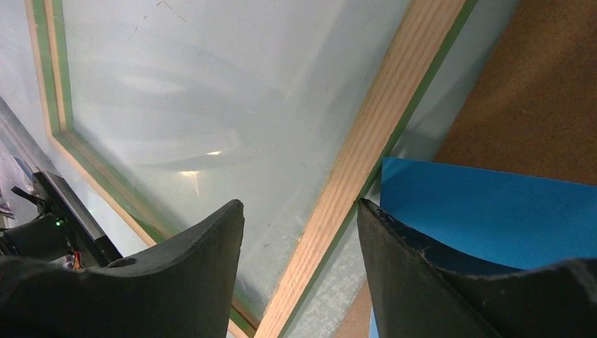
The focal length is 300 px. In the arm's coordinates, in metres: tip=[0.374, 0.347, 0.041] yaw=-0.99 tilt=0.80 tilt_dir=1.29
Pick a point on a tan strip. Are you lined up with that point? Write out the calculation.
Tan strip: at (429, 17)
Where the gripper would land if it went straight down: (323, 190)
Gap right in the picture ≈ 0.051 m
Gap up in the picture ≈ 0.079 m
Picture right, in the arm's axes = (cos(yaw), sin(yaw)) = (cos(-0.99), sin(-0.99)) = (0.549, -0.836)
Picture up, in the arm's axes = (-sin(yaw), cos(yaw)) = (0.836, 0.549)
Move = gap right × picture right + gap up × picture up = 0.051 × (0.549, -0.836) + 0.079 × (0.836, 0.549) = (0.094, 0.001) m
Goal = tip + move = (0.374, 0.347) + (0.094, 0.001) = (0.468, 0.348) m
Distance to move = √(0.094² + 0.001²) = 0.094 m
Lined up (within 0.02 m)? 0.094 ≥ 0.02, so no
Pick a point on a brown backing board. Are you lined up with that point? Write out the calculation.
Brown backing board: at (523, 132)
Where the gripper would land if it went straight down: (323, 190)
Gap right in the picture ≈ 0.084 m
Gap up in the picture ≈ 0.042 m
Picture right, in the arm's axes = (cos(yaw), sin(yaw)) = (cos(-0.99), sin(-0.99)) = (0.549, -0.836)
Picture up, in the arm's axes = (-sin(yaw), cos(yaw)) = (0.836, 0.549)
Move = gap right × picture right + gap up × picture up = 0.084 × (0.549, -0.836) + 0.042 × (0.836, 0.549) = (0.081, -0.047) m
Goal = tip + move = (0.374, 0.347) + (0.081, -0.047) = (0.455, 0.300) m
Distance to move = √(0.081² + (-0.047)²) = 0.094 m
Lined up (within 0.02 m)? 0.094 ≥ 0.02, so no
